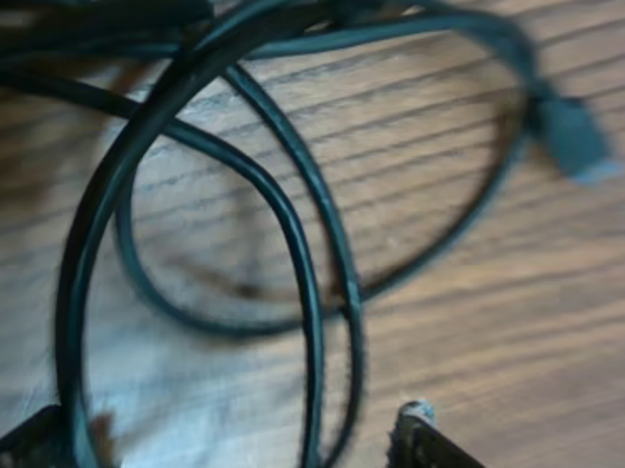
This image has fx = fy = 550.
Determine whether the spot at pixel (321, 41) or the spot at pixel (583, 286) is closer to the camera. The spot at pixel (321, 41)
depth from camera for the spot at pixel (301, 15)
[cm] 13 cm
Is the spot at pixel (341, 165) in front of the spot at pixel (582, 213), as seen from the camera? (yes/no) Yes
